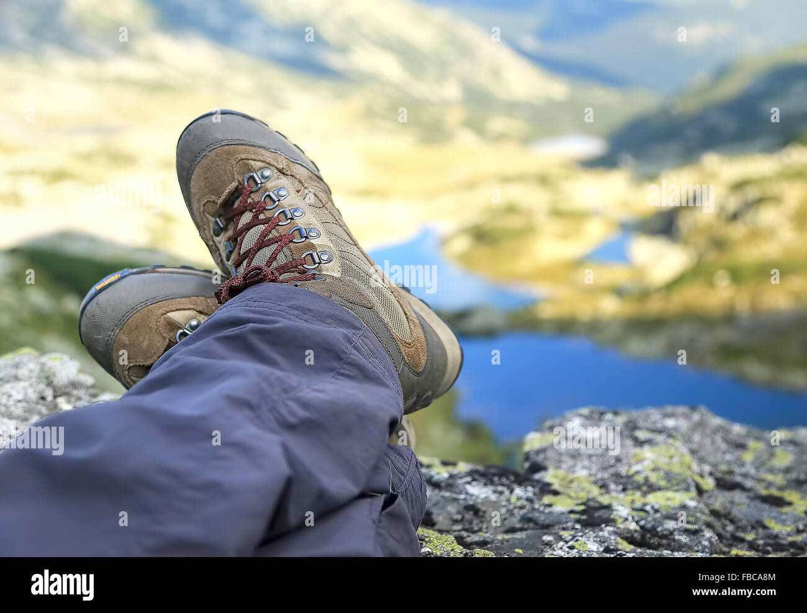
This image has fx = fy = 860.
Taking depth into account, the brown leather hiking boot at pixel [303, 243] and the spot at pixel [264, 351] are 6.7 inches apart.
The distance separating the spot at pixel [112, 441] and the spot at pixel [189, 167] is roughly 14.2 inches.
From where the picture was taken, the brown leather hiking boot at pixel [303, 243] is about 23.3 inches away.
From the lens, the spot at pixel [264, 351] is about 17.2 inches away.
In this photo, of the spot at pixel [112, 441] and the spot at pixel [189, 167], the one closer to the camera is the spot at pixel [112, 441].
The spot at pixel [227, 459] appears at a camera distance of 15.1 inches.
